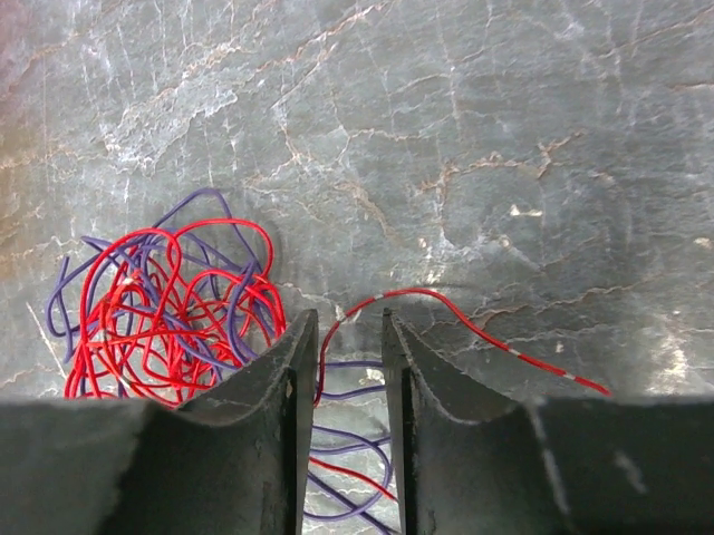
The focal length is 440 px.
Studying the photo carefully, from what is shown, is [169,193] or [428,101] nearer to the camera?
[428,101]

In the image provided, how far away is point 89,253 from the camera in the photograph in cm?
24.4

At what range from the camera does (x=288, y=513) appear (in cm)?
7.9

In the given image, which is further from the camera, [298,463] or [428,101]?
[428,101]

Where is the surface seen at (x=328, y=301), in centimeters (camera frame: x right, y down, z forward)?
(-1.0, 1.3, 16.7)

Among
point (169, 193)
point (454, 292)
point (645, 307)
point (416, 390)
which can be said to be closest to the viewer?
point (416, 390)

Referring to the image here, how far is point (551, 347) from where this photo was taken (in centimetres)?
12.9

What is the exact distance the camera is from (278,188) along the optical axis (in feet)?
0.579

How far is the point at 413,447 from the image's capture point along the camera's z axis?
0.241 feet

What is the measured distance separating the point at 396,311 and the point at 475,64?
0.277 feet

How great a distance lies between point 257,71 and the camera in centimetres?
18.0

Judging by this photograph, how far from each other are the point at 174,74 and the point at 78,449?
212 millimetres

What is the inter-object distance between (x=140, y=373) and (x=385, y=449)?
0.451ft

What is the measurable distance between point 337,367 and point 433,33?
12.2cm

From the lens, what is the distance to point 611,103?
119 mm

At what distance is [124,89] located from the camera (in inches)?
8.78

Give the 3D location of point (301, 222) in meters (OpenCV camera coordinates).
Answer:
(-0.021, -0.018, 0.171)

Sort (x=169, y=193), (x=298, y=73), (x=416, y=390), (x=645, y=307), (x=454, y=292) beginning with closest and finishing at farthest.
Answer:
(x=416, y=390), (x=645, y=307), (x=454, y=292), (x=298, y=73), (x=169, y=193)

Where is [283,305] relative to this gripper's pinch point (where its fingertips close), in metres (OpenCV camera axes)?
(-0.027, -0.003, 0.028)

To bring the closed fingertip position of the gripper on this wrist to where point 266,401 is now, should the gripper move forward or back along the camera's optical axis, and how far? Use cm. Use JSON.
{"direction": "back", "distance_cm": 7.4}

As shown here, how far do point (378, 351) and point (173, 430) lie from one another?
12.3 cm

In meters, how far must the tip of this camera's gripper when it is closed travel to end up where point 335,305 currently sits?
0.017

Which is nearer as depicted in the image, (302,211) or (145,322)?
(302,211)

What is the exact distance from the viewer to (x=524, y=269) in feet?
0.432

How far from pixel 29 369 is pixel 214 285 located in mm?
189

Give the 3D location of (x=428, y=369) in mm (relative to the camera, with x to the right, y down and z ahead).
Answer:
(16, 22, 93)

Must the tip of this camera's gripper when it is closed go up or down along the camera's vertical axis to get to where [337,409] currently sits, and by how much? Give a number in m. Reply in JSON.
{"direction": "down", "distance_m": 0.036}
